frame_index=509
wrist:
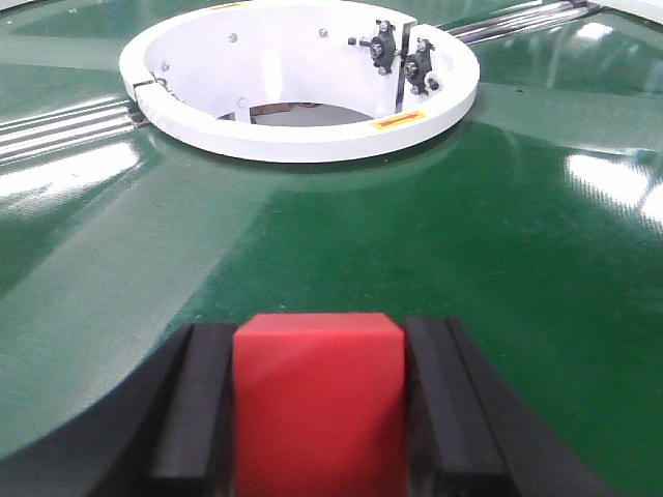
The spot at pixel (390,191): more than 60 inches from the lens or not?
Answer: Nope.
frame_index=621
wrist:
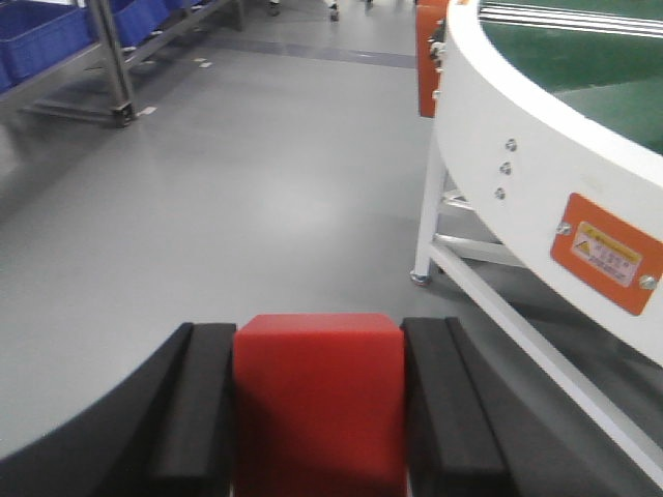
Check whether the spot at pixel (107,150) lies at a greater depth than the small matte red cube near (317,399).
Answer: Yep.
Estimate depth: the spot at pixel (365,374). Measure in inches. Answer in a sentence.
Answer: The spot at pixel (365,374) lies at roughly 3.8 inches from the camera.
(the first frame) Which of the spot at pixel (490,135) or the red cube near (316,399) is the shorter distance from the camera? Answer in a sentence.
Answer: Between the red cube near (316,399) and the spot at pixel (490,135), the nearer to the camera turns out to be the red cube near (316,399).
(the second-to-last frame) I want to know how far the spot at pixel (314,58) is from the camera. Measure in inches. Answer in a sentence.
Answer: The spot at pixel (314,58) has a depth from the camera of 46.1 inches.
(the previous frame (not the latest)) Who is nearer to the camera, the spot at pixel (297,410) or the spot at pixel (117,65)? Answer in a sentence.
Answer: For the spot at pixel (297,410) versus the spot at pixel (117,65), closer to the camera is the spot at pixel (297,410).
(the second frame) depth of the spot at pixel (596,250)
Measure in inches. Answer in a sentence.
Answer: The image puts the spot at pixel (596,250) at a depth of 26.2 inches.
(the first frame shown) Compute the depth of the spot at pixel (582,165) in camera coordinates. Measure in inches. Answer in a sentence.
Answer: The spot at pixel (582,165) has a depth from the camera of 26.5 inches.
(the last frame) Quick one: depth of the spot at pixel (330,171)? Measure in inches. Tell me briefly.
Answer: The spot at pixel (330,171) sits 81.7 inches from the camera.
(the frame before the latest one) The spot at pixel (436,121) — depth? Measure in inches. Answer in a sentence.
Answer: In camera coordinates, the spot at pixel (436,121) has a depth of 27.8 inches.
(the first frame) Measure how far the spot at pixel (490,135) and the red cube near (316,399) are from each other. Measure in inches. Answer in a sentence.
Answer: In the real scene, the spot at pixel (490,135) and the red cube near (316,399) are separated by 27.5 inches, point to point.
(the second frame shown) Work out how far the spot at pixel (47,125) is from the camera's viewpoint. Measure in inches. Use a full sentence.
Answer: The camera's distance to the spot at pixel (47,125) comes out to 95.8 inches.
